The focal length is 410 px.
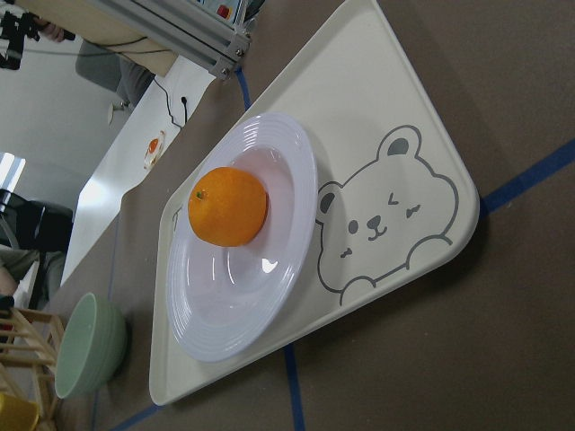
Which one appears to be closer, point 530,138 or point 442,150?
point 530,138

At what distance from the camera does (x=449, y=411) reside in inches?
8.35

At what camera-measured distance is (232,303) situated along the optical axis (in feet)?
1.171

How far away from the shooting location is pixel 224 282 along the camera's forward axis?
0.381m

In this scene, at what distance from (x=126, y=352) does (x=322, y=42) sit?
0.418 m

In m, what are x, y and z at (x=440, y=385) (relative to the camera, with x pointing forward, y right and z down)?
(0.220, 0.081, 0.091)

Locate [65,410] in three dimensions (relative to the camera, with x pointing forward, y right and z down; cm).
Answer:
(59.2, -31.9, 28.3)

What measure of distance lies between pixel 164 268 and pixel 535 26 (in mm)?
421

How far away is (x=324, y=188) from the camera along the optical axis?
33.2cm

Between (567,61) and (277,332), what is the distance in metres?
0.253

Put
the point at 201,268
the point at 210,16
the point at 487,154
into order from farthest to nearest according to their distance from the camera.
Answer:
the point at 210,16 > the point at 201,268 > the point at 487,154

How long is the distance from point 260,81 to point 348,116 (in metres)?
0.173

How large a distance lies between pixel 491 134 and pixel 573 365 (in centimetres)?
13.1

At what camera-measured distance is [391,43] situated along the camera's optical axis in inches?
12.97

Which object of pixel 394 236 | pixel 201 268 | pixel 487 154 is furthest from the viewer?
pixel 201 268

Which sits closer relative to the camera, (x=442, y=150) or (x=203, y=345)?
(x=442, y=150)

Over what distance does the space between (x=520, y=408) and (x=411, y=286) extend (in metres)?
0.081

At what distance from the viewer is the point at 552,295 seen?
0.196 m

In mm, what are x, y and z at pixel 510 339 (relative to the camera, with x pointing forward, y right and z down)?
(203, 110, 62)

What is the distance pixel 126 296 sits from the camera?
55.2 cm

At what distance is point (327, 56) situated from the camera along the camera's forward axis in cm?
38.9

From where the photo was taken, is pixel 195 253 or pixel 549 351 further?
pixel 195 253

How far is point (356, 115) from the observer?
0.333 meters
